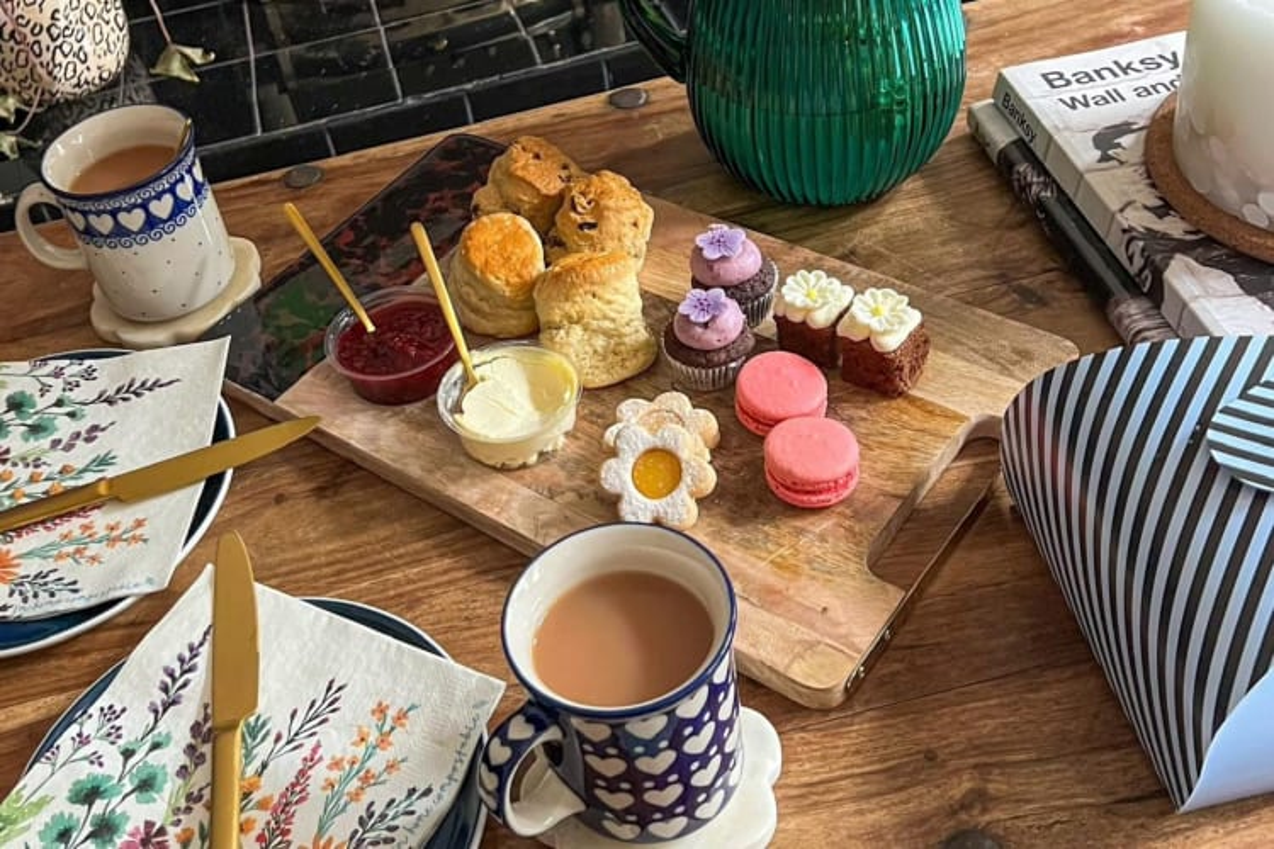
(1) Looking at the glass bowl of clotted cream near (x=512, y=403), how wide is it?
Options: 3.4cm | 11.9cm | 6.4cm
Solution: 6.4cm
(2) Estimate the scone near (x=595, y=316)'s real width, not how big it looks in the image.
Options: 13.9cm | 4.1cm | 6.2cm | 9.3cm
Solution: 6.2cm
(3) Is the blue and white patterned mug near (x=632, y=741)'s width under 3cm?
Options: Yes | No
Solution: No
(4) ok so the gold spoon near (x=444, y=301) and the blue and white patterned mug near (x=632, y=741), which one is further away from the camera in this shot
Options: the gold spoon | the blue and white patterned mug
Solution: the gold spoon
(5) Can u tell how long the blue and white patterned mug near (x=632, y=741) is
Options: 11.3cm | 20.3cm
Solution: 11.3cm
